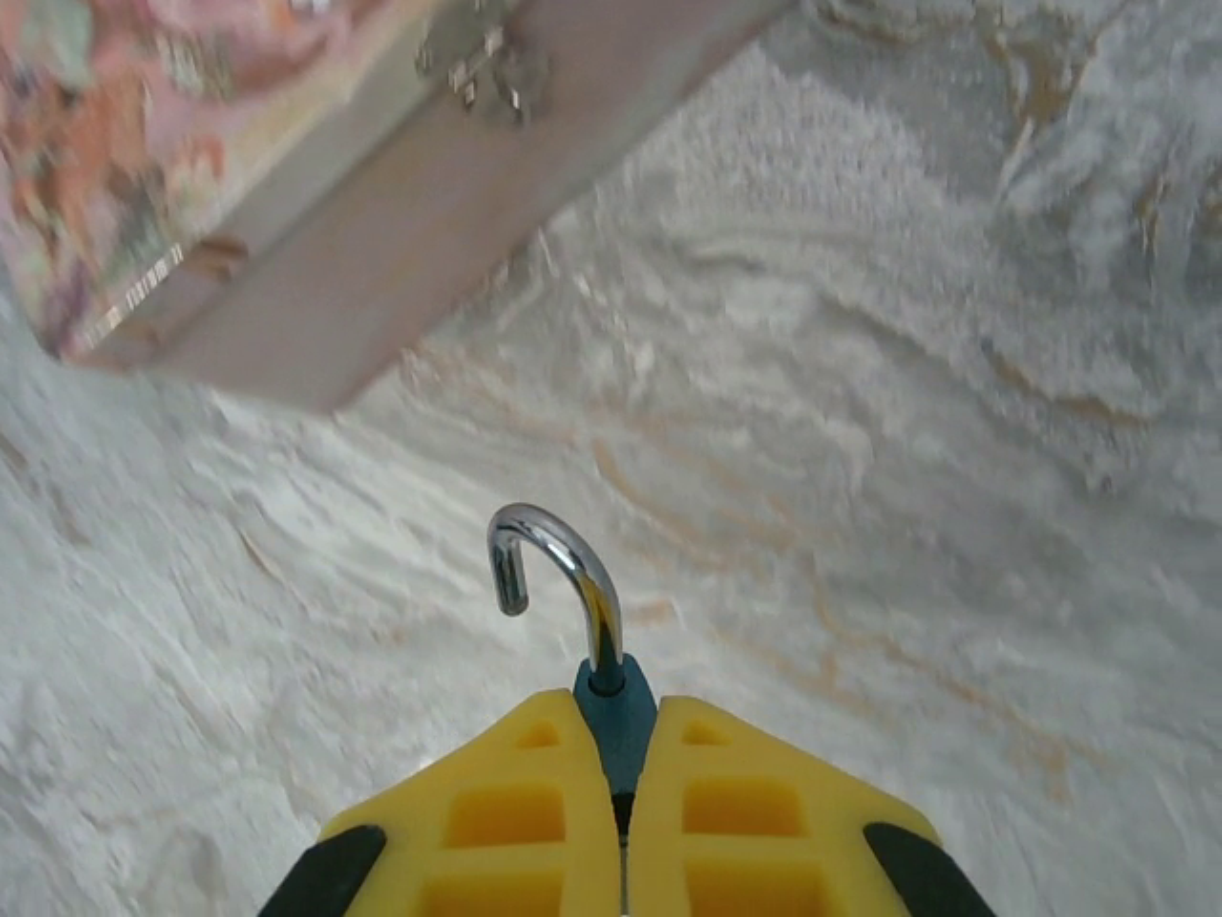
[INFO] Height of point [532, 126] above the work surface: 3.8 centimetres.
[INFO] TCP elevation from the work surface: 10.6 centimetres.
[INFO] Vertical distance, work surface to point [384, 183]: 6.1 centimetres.
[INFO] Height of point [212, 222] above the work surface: 8.5 centimetres.
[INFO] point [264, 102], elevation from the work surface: 8.5 centimetres.
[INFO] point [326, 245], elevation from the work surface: 5.8 centimetres.
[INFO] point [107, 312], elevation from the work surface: 8.6 centimetres.
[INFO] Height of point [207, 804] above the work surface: 0.0 centimetres.
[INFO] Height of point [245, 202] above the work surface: 8.3 centimetres.
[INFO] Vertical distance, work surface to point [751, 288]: 0.0 centimetres.
